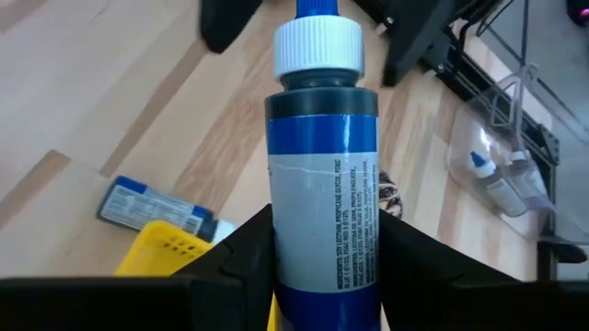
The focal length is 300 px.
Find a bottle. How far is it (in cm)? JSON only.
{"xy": [322, 175], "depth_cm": 7.7}
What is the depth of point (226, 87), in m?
0.31
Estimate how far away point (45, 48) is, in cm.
24.0
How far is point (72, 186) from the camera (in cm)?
22.4
